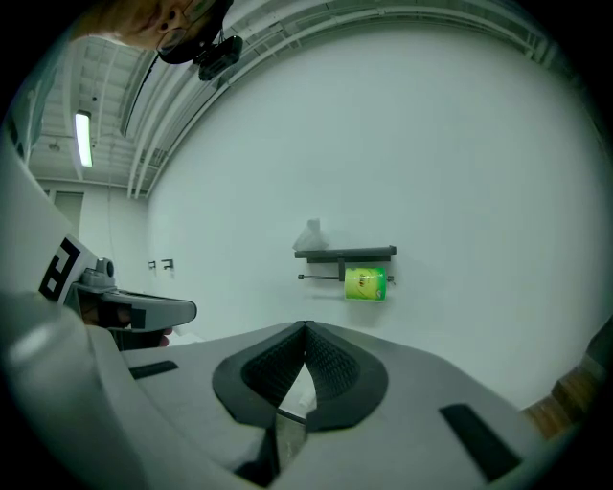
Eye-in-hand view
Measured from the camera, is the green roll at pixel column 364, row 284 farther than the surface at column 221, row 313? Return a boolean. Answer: false
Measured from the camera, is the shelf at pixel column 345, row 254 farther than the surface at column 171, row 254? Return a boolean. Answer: false
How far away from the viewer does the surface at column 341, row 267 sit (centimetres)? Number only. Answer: 40.3
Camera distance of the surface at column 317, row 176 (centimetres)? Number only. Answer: 50.9
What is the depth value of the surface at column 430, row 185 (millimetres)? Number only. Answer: 348
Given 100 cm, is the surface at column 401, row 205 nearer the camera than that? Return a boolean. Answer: true
